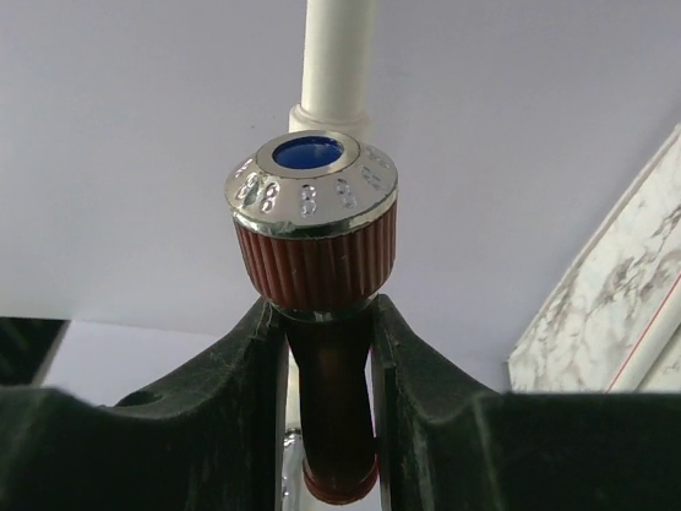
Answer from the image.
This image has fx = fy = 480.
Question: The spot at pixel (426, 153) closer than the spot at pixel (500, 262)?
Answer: yep

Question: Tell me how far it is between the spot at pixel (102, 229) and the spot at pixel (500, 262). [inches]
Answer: approx. 25.4 inches

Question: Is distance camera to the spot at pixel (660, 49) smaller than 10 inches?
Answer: nope

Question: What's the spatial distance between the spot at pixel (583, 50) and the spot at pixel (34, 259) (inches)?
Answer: approx. 35.5 inches

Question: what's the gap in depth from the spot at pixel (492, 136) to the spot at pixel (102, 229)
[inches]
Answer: approx. 7.6 inches

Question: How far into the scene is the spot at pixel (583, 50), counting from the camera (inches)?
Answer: approx. 19.1 inches

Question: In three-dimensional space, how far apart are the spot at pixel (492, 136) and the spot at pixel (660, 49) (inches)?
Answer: approx. 7.4 inches

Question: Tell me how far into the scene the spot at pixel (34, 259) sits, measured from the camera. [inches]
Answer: approx. 33.5 inches

